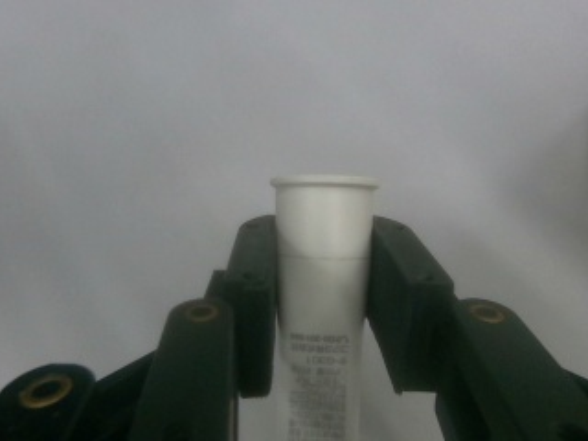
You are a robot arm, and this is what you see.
A string stretched from pixel (388, 274) to pixel (283, 263) would measure 0.021 m.
Between pixel (250, 252) and pixel (125, 33), the one closer to the camera is pixel (250, 252).
The camera sees pixel (283, 263) at a depth of 0.081 m.
From the viewpoint of this photo, pixel (565, 267) is 0.149 m away.
The estimated depth of pixel (388, 274) from the camera is 0.077 m.
